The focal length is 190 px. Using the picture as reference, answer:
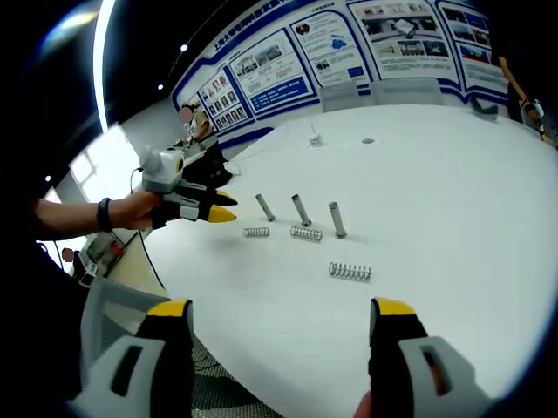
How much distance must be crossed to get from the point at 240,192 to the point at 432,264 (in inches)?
19.15

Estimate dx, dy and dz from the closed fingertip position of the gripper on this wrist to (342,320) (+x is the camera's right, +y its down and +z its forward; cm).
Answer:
(5.9, 4.9, 3.8)

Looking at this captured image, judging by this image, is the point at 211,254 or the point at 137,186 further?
the point at 137,186

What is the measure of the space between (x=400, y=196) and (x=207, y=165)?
2.120 feet

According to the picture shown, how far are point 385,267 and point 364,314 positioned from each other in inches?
2.48

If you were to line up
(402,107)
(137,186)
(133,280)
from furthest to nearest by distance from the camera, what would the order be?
(137,186)
(133,280)
(402,107)

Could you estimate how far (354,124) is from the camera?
634mm

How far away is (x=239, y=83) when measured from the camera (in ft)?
7.576

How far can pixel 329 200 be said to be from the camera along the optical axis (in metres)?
0.328

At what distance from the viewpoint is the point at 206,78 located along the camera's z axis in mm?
2491

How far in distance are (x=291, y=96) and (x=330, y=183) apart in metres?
2.341

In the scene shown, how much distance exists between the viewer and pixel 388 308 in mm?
85

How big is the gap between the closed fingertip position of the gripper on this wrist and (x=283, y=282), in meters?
0.110

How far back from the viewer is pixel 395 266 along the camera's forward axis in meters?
0.181

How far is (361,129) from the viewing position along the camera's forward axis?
560 millimetres

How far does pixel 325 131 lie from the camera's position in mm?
676

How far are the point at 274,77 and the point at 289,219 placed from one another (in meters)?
2.529

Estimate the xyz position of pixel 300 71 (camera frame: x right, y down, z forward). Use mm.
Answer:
(229, -1799, 1768)

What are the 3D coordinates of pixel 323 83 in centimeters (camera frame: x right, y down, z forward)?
(50.6, -160.3, 175.4)

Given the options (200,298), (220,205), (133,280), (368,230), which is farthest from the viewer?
(133,280)

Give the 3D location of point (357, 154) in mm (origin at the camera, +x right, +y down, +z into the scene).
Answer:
(193, -156, 421)

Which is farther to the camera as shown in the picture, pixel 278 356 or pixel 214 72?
pixel 214 72

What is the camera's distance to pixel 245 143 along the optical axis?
328.6 centimetres

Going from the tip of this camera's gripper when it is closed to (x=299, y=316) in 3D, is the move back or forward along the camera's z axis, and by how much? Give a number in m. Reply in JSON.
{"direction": "forward", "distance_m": 0.061}

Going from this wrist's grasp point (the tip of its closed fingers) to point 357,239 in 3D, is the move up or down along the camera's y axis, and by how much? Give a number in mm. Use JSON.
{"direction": "up", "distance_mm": 29}

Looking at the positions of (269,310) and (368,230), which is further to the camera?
(368,230)

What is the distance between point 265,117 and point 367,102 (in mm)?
1595
